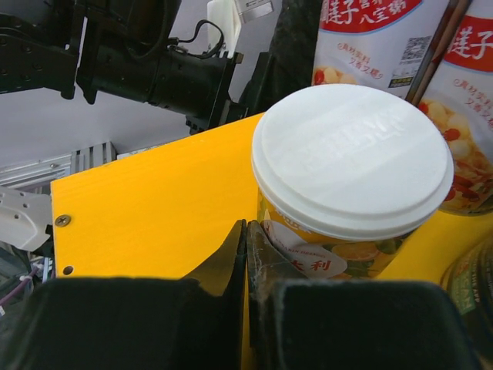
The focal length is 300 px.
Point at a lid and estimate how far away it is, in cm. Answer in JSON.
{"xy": [351, 162], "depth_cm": 8.9}
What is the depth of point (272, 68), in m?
0.266
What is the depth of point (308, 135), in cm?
9.6
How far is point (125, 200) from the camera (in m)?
0.179
